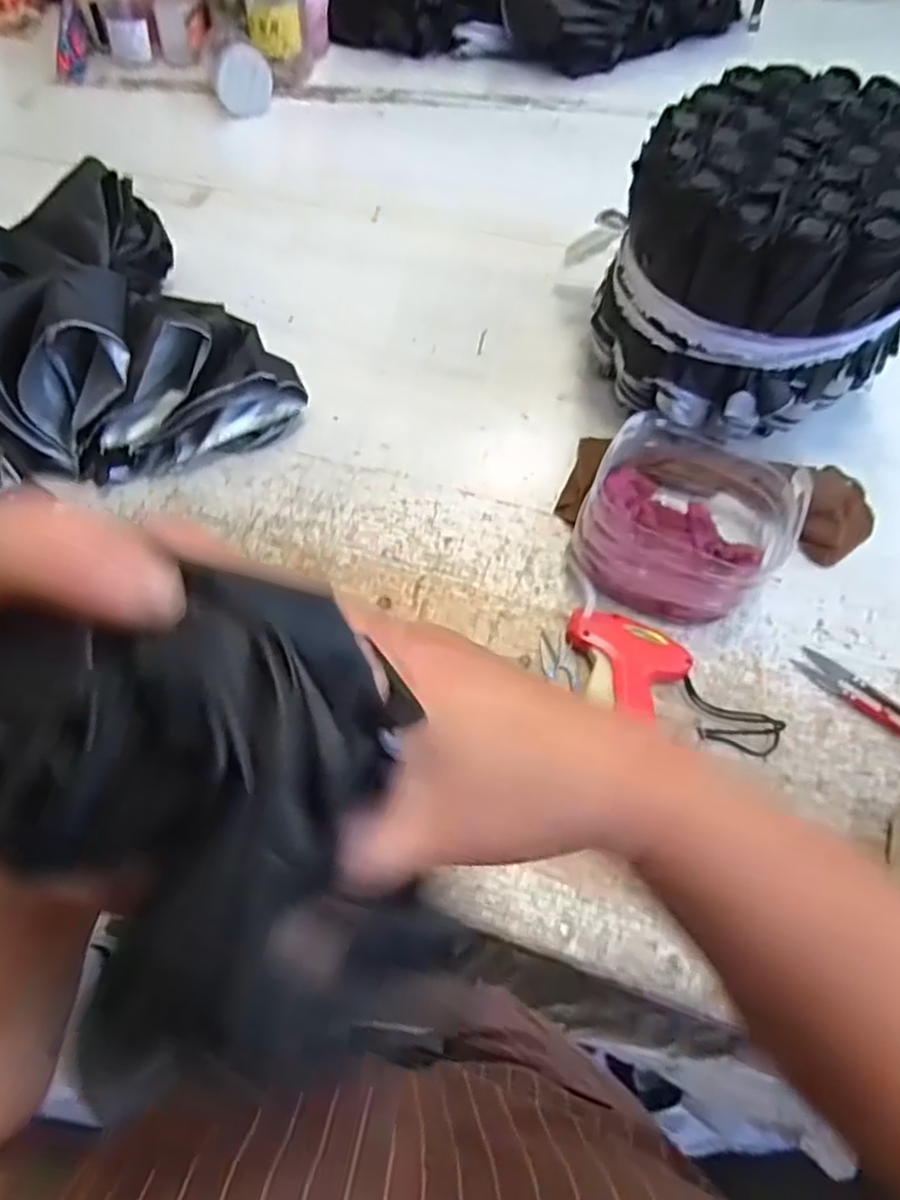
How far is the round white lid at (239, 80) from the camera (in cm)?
105.9
